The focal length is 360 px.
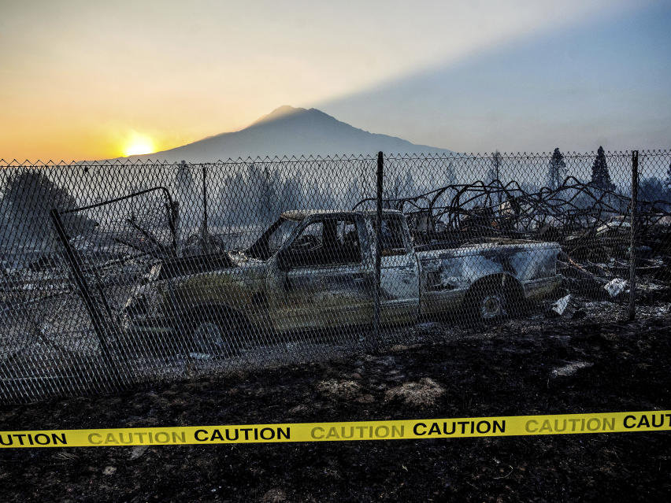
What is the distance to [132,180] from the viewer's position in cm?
350

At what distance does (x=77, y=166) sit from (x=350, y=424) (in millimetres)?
3225

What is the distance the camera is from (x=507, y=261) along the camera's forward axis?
484cm

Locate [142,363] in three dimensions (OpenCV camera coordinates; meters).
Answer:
(-2.01, 1.16, 3.78)

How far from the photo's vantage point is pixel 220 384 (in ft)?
12.2

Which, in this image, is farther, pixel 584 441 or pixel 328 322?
pixel 328 322

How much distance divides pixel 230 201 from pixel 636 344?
4967mm

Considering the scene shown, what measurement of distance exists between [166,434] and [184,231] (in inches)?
82.4

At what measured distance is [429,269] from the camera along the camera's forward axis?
450 centimetres

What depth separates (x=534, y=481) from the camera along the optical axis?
7.49ft

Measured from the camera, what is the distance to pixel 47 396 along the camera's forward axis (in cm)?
351

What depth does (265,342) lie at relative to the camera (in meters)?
4.09

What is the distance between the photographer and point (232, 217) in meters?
3.97

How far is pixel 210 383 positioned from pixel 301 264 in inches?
61.2

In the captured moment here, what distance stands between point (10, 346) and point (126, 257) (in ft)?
4.28

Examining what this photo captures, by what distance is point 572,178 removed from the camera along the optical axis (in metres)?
6.43

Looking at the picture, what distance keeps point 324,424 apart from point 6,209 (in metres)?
3.39

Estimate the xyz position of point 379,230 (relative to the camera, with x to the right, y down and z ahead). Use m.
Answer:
(0.49, -0.24, 4.06)

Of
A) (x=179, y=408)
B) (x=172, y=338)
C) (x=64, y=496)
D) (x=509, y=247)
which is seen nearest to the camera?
(x=64, y=496)

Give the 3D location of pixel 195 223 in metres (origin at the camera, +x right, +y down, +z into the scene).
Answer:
(-1.48, -0.30, 3.86)

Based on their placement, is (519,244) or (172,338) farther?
(519,244)

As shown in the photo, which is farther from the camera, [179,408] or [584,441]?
[179,408]

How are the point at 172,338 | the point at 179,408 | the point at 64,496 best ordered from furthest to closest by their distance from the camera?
the point at 172,338 > the point at 179,408 > the point at 64,496
